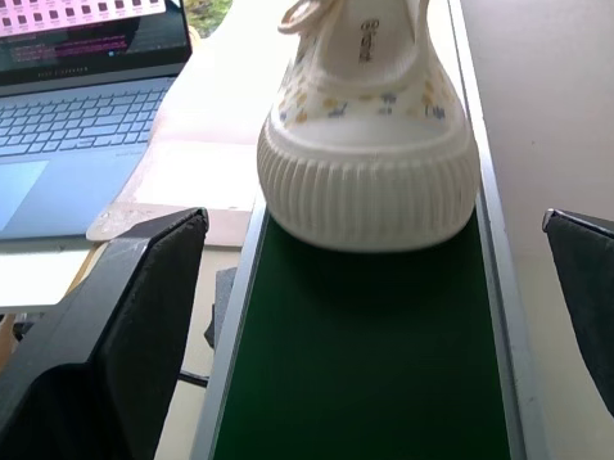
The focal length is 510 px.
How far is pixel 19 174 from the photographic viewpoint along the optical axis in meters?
0.460

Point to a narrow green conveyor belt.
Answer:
(365,368)

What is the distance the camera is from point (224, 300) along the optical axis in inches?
7.53

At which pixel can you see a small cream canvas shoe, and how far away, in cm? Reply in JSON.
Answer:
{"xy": [368, 136], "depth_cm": 13.3}

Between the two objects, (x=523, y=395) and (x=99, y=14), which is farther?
(x=99, y=14)

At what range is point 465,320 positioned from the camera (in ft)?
0.438

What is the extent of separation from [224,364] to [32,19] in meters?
0.569

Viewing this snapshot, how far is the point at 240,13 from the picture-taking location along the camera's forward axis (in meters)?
0.444

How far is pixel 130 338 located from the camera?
0.226 feet

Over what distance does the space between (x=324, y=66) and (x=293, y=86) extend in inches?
0.52

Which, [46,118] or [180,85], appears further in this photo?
[46,118]

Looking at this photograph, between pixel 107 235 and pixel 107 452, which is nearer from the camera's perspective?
pixel 107 452

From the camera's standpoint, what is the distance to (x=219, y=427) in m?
0.129

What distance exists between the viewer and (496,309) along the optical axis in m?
0.134

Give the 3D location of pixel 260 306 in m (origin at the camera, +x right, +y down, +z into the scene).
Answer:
(-0.014, 0.022, 0.151)

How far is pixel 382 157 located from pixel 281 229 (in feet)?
0.159

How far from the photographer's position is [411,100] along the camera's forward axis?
13.5cm

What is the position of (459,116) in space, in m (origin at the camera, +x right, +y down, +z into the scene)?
(0.044, -0.033, 0.142)

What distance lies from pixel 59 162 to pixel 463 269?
1.376 feet
